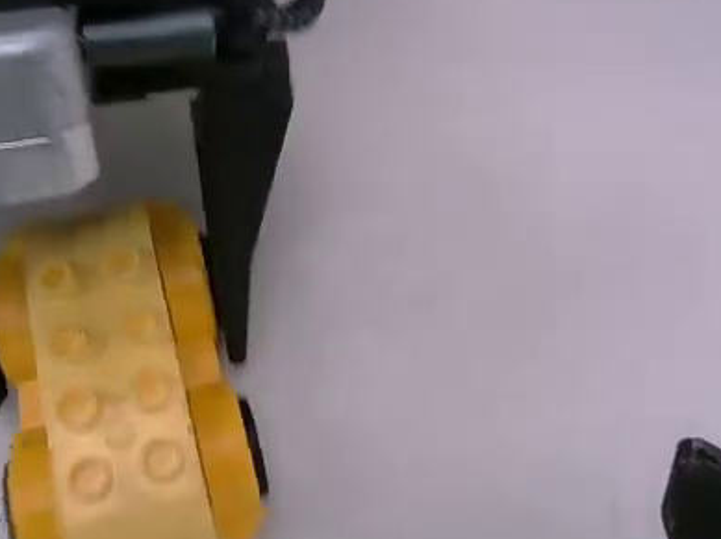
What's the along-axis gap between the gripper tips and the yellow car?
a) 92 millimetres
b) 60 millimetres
b
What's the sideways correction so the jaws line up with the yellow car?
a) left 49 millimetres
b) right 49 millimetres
a
